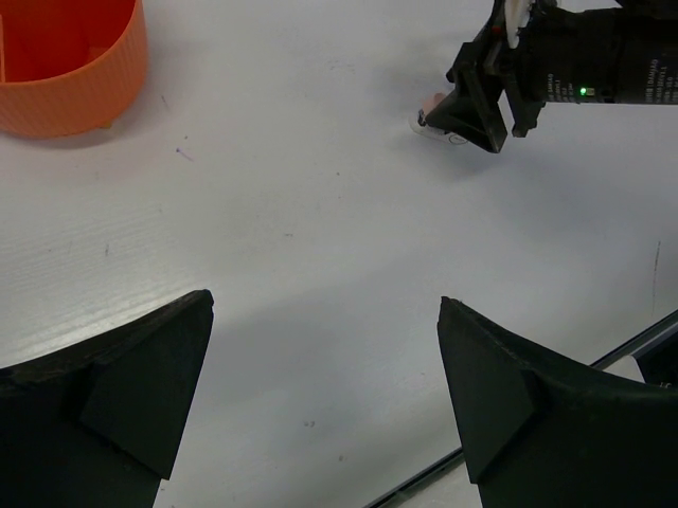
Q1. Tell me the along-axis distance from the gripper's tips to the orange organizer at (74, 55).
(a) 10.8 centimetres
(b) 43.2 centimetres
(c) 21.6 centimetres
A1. (c)

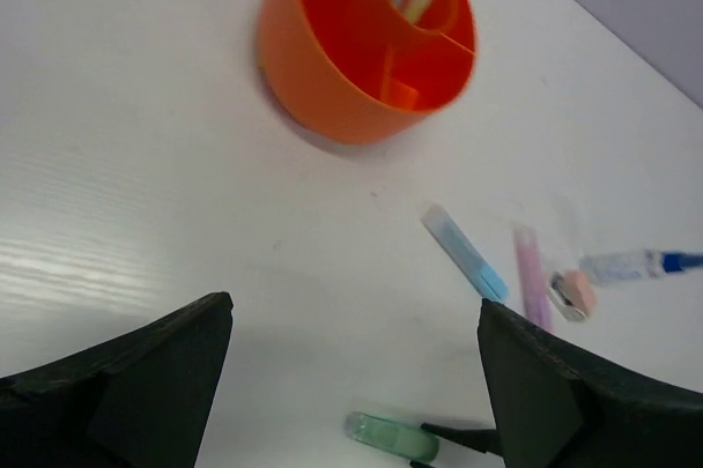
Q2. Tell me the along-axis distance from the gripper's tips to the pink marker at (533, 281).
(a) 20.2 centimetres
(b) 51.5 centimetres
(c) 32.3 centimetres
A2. (a)

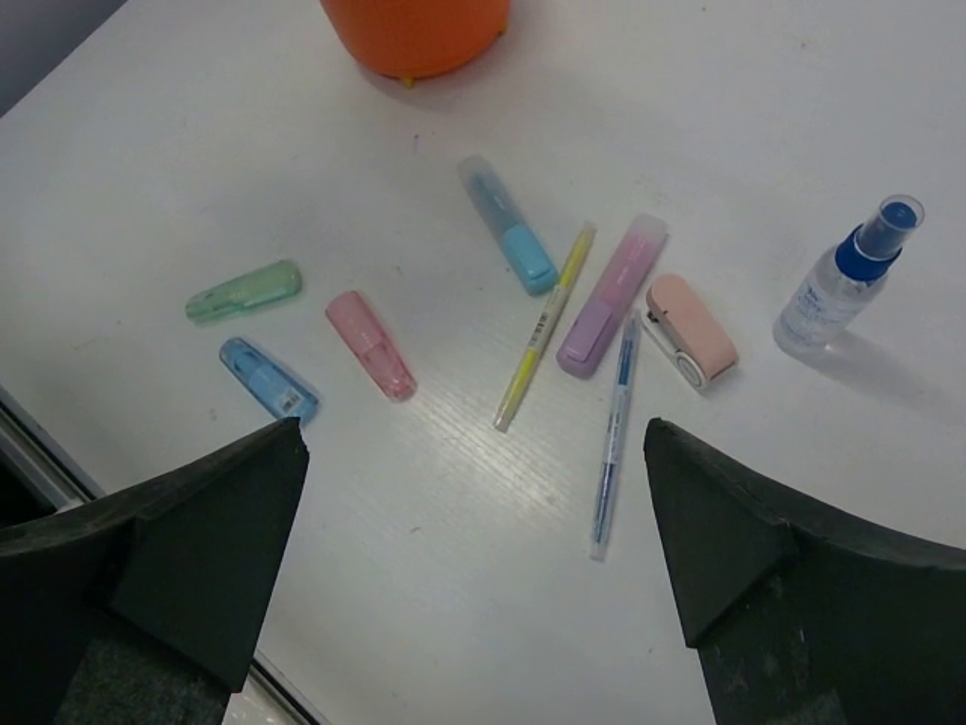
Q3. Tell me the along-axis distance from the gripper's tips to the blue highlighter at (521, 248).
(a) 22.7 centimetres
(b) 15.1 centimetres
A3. (a)

